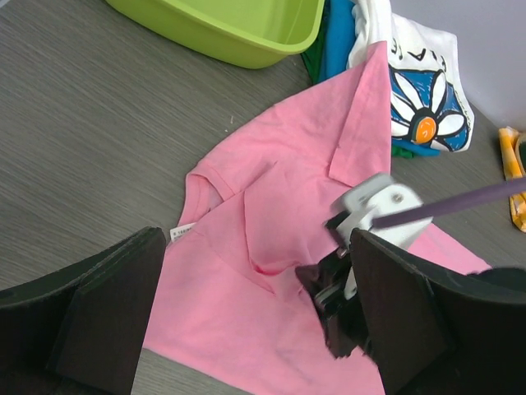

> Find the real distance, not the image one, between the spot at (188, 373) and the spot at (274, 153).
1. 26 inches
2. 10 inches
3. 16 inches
2.
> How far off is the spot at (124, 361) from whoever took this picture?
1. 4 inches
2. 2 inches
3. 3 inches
1.
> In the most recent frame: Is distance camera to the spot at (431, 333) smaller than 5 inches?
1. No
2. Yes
2.
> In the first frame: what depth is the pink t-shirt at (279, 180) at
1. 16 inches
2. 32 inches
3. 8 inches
1.
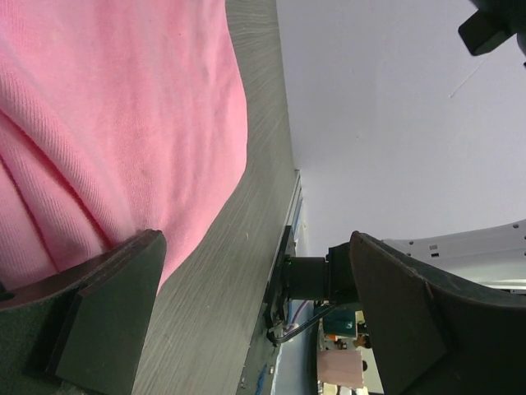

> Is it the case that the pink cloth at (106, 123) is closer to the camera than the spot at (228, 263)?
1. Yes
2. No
1.
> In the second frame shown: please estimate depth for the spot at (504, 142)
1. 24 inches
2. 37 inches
1.
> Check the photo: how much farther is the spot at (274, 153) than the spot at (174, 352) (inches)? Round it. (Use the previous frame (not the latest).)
4 inches
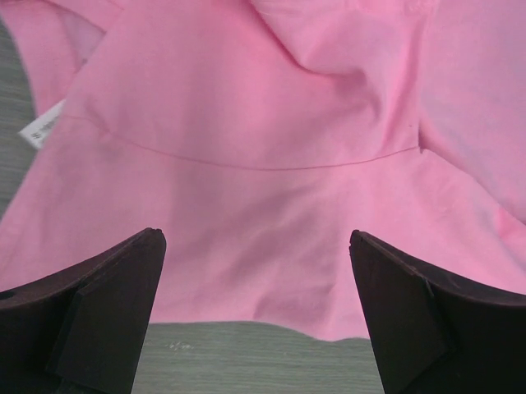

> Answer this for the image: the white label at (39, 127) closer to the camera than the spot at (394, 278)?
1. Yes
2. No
2.
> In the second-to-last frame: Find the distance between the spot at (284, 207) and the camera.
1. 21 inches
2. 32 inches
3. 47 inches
1.
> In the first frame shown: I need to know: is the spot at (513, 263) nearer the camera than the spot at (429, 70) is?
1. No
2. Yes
1.
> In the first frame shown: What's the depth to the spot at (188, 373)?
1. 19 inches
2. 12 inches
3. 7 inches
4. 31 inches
2.
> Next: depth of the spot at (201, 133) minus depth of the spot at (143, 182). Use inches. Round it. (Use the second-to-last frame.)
2 inches
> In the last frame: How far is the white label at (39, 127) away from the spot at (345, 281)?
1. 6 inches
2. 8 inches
2.
